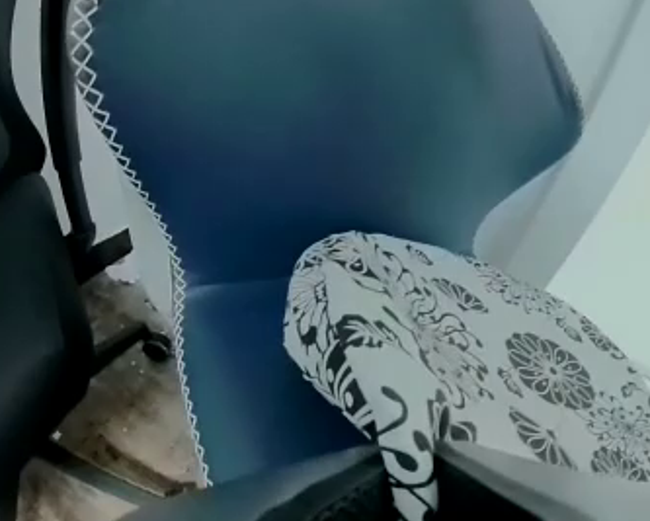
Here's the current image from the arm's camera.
The camera's distance to the surface at (639, 86) is greater than its distance to the surface at (229, 63) by 77 millimeters.
The distance from the camera to the surface at (608, 92) is 280 millimeters.
The distance from the camera to the surface at (500, 223) comes out to 469 millimeters.
Taking depth into account, the surface at (174, 258) and the surface at (639, 86) are 623 millimeters apart.
Between the surface at (174, 258) and the surface at (609, 295), the nearer to the camera turns out to be the surface at (174, 258).
The depth of the surface at (287, 34) is 175 millimeters.
